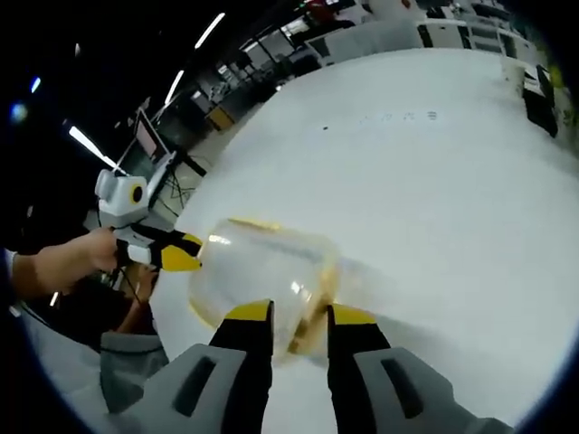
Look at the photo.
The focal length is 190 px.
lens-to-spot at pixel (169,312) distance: 1.1 ft
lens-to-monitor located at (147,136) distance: 1.8 ft
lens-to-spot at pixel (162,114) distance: 13.4 ft
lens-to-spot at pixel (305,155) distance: 1.1 ft
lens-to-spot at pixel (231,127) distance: 14.1 ft
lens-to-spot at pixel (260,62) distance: 11.6 ft
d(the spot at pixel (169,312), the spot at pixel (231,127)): 16.3 ft
